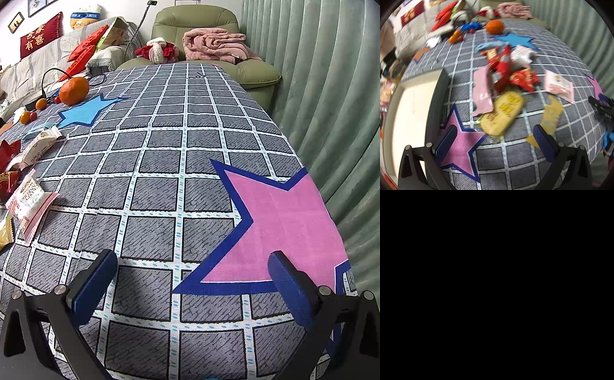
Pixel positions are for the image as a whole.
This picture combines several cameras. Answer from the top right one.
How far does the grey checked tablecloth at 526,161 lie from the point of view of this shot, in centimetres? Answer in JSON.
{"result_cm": 10.2}
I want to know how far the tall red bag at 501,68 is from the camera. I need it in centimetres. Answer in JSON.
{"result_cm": 13.0}
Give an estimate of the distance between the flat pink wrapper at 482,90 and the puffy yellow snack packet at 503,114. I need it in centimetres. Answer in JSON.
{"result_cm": 4.9}
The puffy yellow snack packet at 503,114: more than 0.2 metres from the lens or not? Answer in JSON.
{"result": false}
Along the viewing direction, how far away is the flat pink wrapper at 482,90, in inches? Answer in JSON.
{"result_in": 5.6}
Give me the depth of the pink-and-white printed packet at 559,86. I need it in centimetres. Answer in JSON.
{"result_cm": 14.4}
